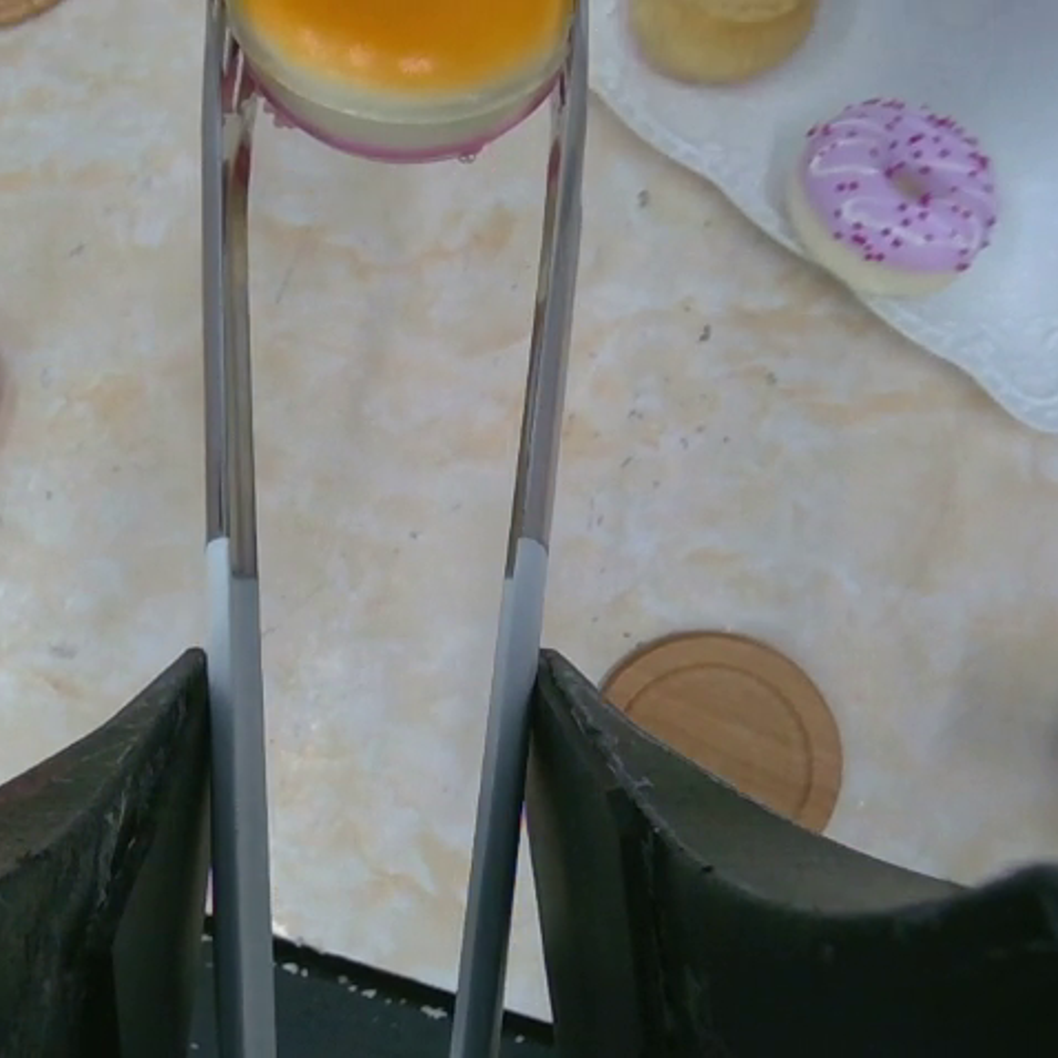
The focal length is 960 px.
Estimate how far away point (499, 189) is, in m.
0.366
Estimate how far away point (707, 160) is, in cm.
34.3
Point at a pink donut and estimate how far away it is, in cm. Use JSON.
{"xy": [895, 167], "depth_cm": 31.5}
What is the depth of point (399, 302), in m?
0.367
